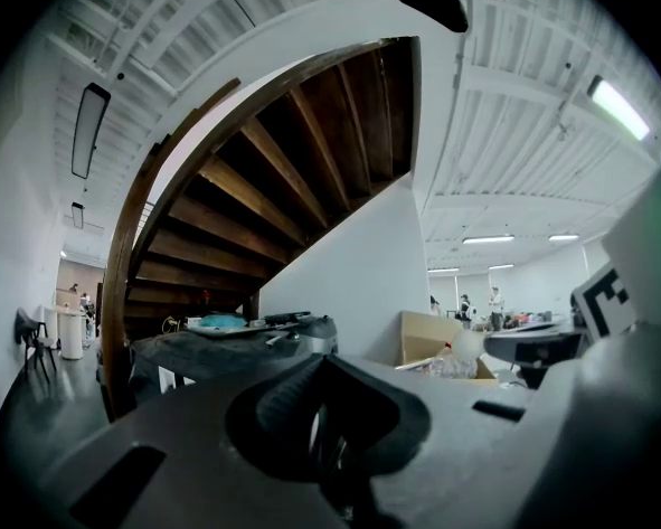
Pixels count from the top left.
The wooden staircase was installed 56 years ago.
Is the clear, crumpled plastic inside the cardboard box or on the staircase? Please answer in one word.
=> Box
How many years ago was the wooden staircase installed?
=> The wooden staircase was installed 56 years ago.
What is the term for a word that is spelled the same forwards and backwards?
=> Such a word is called a palindrome.
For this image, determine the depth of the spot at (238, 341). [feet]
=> approx. 1.5 feet
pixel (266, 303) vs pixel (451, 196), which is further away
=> pixel (451, 196)
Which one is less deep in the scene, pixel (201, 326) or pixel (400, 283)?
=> pixel (201, 326)
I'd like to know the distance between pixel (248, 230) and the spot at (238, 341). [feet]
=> approx. 3.1 feet
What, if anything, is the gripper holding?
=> Nothing visible
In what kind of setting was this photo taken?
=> A large white-walled indoor workspace
